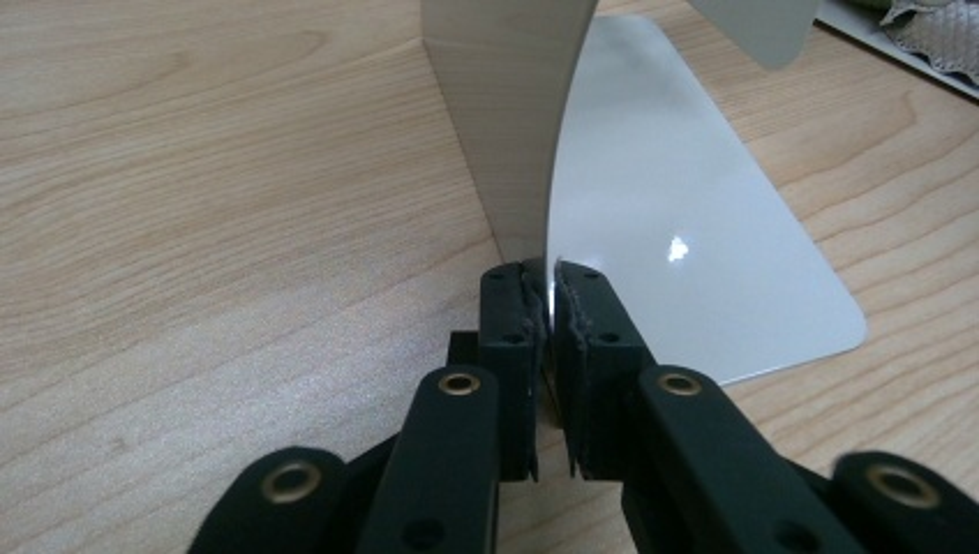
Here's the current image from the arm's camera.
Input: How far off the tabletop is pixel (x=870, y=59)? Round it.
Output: 0 cm
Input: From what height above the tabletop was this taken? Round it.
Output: 10 cm
